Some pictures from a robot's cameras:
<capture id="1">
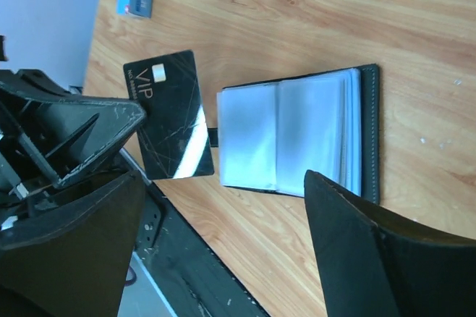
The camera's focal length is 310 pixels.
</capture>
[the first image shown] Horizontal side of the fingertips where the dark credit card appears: left
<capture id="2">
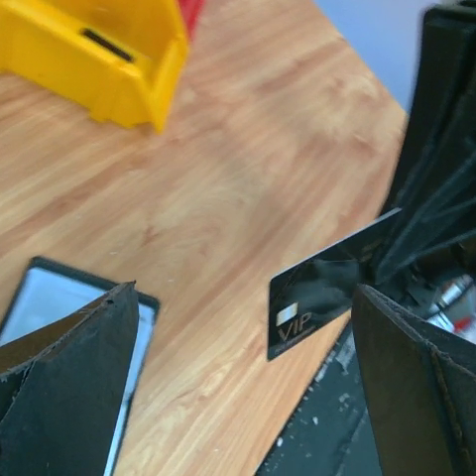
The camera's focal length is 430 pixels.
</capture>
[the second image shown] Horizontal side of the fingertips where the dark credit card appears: right
